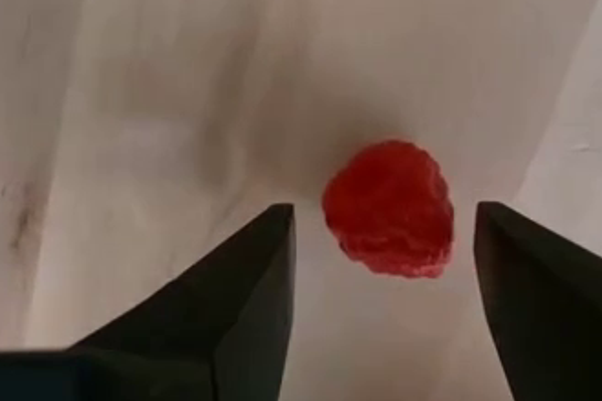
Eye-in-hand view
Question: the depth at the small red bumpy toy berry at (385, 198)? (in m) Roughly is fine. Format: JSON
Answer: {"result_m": 0.11}

